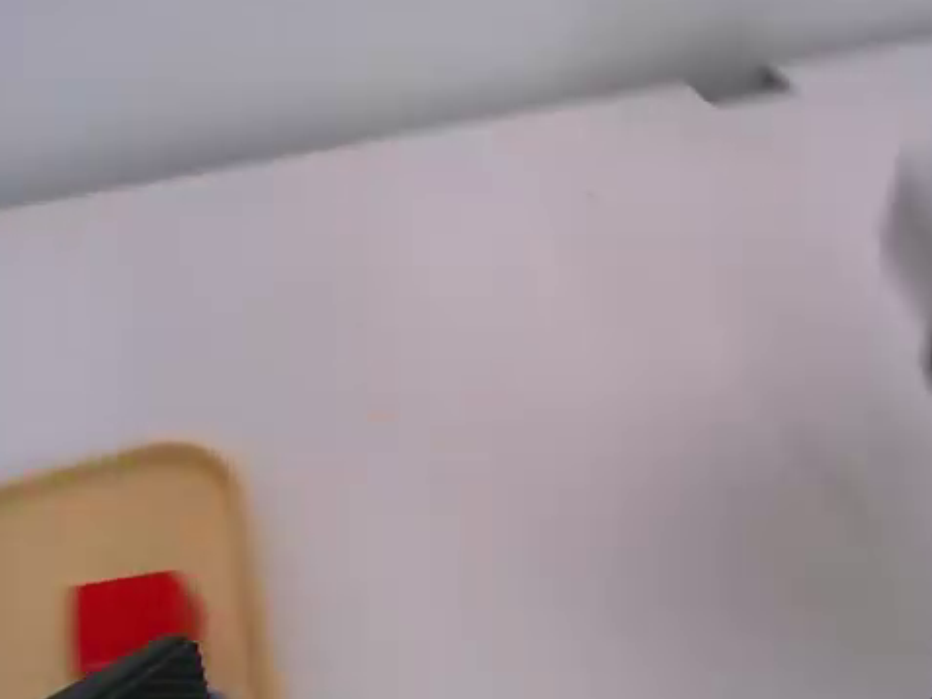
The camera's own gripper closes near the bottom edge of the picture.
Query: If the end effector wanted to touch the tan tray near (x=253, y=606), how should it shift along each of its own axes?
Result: left: 116 mm; down: 116 mm; forward: 143 mm
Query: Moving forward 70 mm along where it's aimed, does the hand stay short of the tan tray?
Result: yes
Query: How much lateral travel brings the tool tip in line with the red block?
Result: left: 141 mm
